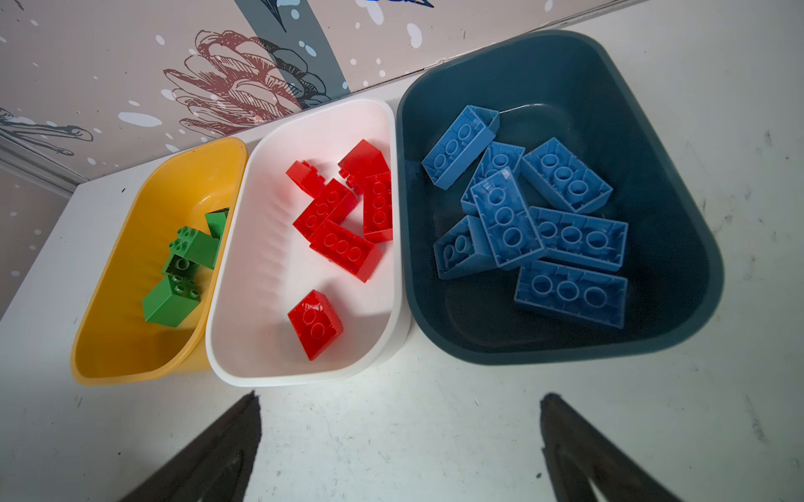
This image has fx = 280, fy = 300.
Operator: Hey, is the blue oblong lego located at (x=470, y=133) off to the left of your fingertips?
[A] No [B] Yes
Robot: A
Operator: From the camera's perspective, does the white plastic tub located at (x=272, y=269) sit right or left of the hand?
[A] left [B] right
Robot: A
Operator: Pick left or right: which side of the dark teal plastic tub located at (x=548, y=77) is the hand on in the photo?
[A] left [B] right
Robot: A
Operator: Hey, if I want the gripper to line up with the blue oblong lego located at (x=470, y=133), should it head down or up in the picture?
[A] up [B] down
Robot: A
Operator: The white plastic tub located at (x=272, y=269) stays where it is. Does the blue oblong lego located at (x=470, y=133) need to move up or down in the image to get there?
[A] up [B] down
Robot: B
